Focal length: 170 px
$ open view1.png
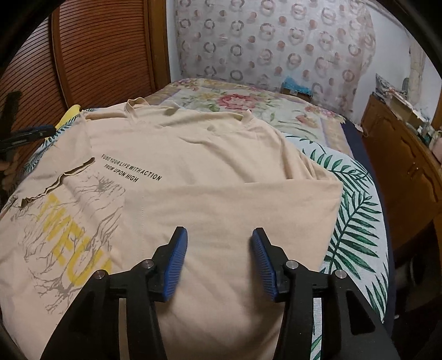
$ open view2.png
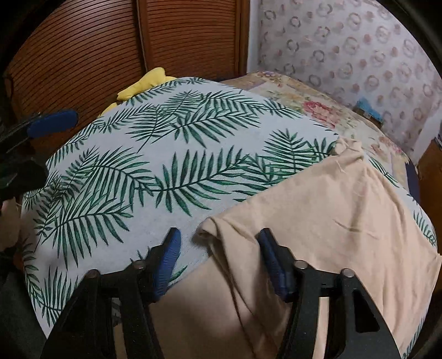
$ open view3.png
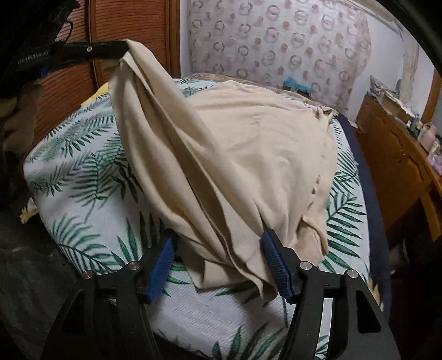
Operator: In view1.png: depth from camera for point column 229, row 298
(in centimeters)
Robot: 9.2
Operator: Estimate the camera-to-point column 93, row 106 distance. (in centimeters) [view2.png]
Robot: 51.6
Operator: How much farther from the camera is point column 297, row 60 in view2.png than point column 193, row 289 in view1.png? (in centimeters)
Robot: 129.8
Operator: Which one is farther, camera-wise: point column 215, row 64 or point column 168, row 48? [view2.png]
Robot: point column 215, row 64
